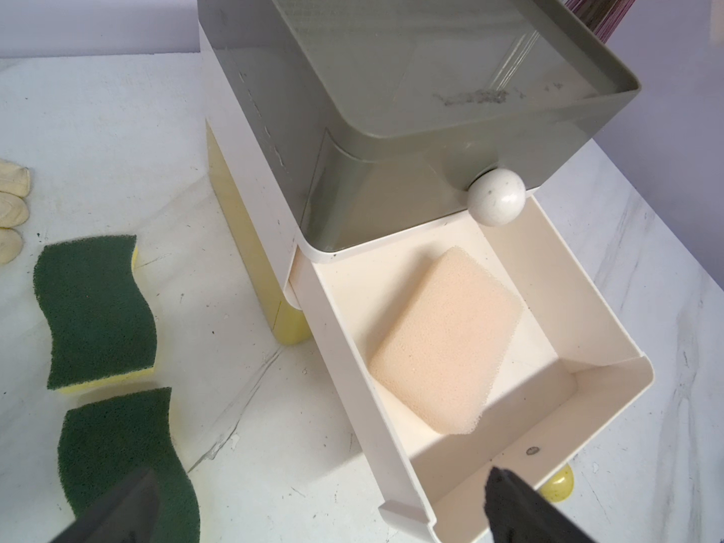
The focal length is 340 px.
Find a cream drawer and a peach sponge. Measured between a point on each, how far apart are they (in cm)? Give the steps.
Cream drawer: pixel (608, 397), depth ≈ 23.7 cm
Peach sponge: pixel (447, 344), depth ≈ 23.2 cm
Difference across the image ≈ 12.1 cm
Depth difference = 23.7 - 23.2 = 0.5 cm
Straight-line distance = sqrt(difference across the image^2 + depth difference^2) = sqrt(12.1^2 + 0.5^2) = 12.1 cm
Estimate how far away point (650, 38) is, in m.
0.54
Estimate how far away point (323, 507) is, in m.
0.26
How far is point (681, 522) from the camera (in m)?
0.33
